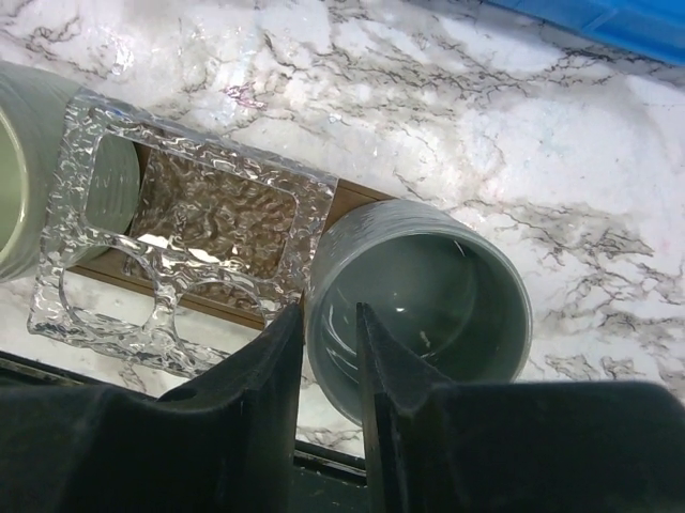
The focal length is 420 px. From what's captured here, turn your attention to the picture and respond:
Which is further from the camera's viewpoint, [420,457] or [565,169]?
[565,169]

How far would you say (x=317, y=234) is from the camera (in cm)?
16.1

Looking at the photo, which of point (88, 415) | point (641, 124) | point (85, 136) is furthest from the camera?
point (641, 124)

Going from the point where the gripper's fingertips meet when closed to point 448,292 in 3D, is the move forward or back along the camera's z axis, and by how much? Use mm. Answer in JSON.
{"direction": "forward", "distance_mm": 94}

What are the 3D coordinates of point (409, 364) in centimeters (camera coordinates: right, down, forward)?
(1.4, 2.3, 9.0)

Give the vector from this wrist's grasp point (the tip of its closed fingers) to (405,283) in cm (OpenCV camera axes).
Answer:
(4.1, -0.5, 9.8)

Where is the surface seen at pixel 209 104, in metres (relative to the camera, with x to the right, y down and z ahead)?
(-0.082, -0.094, 0.252)

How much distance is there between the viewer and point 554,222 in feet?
0.91

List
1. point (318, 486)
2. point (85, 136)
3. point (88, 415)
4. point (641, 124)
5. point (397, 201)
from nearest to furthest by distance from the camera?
point (88, 415) < point (85, 136) < point (397, 201) < point (641, 124) < point (318, 486)

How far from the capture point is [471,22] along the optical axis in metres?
0.25

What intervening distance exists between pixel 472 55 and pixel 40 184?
0.23m

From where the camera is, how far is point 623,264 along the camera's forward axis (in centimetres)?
28.4

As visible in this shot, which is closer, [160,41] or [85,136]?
[85,136]

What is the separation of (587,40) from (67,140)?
0.937 feet

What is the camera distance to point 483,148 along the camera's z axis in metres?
0.26

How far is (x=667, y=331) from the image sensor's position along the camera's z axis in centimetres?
29.5

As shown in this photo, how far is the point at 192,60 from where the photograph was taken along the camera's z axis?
0.25 meters

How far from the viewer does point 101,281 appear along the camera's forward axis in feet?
0.81

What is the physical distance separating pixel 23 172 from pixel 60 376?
19.3 cm

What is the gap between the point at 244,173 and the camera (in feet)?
0.50

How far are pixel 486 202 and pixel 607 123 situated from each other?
9.1cm

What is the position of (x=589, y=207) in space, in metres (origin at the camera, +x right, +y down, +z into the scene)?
(0.161, -0.034, 0.275)

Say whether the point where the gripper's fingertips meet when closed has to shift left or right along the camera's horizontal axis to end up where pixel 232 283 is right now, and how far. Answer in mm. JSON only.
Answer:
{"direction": "left", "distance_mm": 39}

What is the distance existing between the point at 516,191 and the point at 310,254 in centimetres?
17.0

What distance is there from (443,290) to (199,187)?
0.15 meters

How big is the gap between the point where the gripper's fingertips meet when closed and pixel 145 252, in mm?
76

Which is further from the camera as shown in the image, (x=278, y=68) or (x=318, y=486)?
(x=318, y=486)
